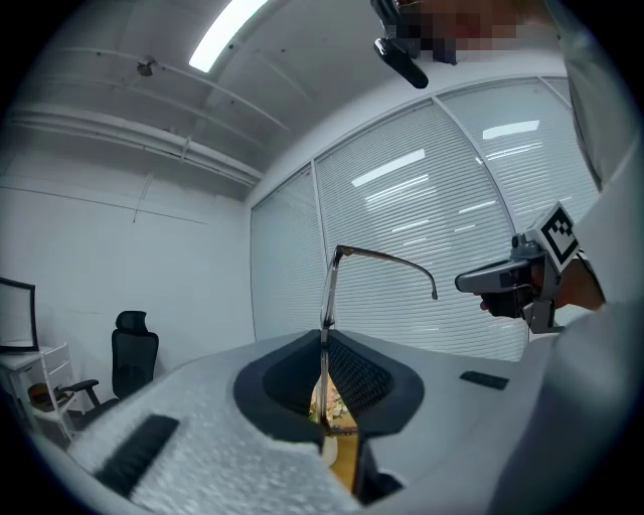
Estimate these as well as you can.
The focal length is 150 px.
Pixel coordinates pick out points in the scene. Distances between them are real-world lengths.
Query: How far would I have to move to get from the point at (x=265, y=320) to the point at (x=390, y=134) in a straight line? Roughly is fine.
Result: 2.0 m
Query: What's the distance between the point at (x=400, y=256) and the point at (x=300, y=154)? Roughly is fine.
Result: 1.4 m
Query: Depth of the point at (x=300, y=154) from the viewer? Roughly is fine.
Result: 1.4 m
